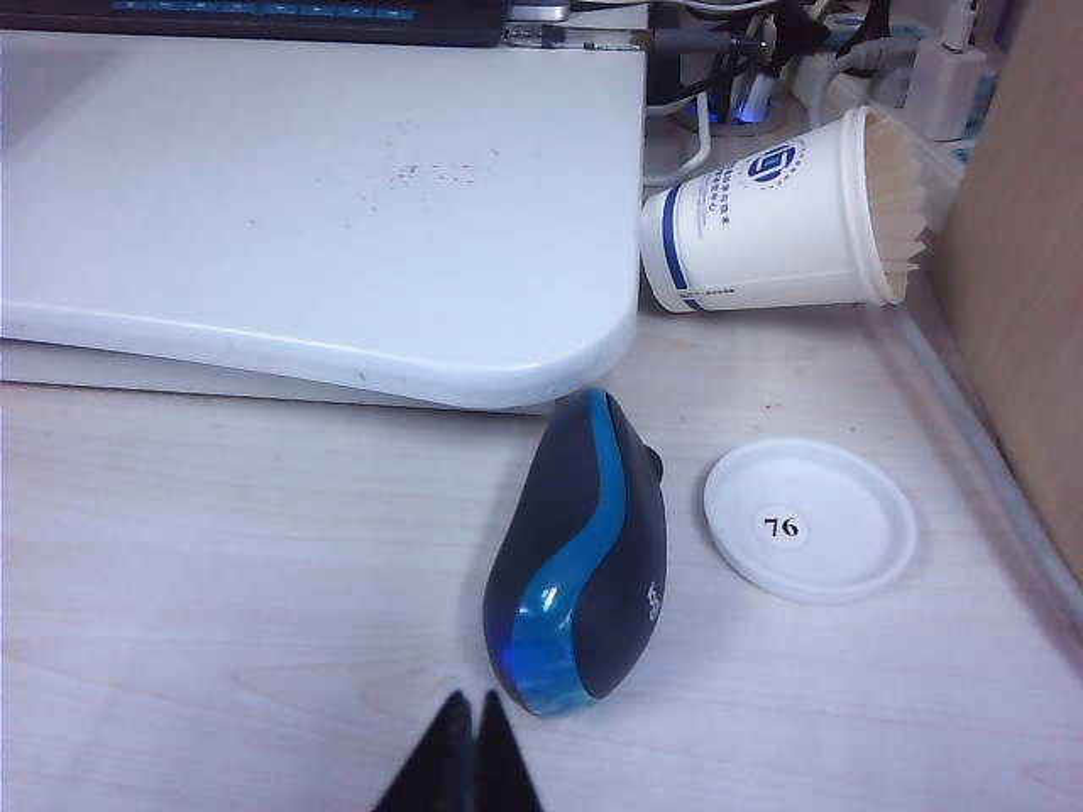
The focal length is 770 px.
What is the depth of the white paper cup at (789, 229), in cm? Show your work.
True size ≈ 6.3 cm
Opposite edges: (786, 139), (793, 305)
Apparent size = √((793 - 786)² + (305 - 139)²) = 166 px
Depth = focal length × true size / apparent size = 770 × 6.3 / 166 = 29.2 cm
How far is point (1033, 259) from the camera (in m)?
0.277
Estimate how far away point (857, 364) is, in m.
0.324
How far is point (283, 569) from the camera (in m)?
0.255
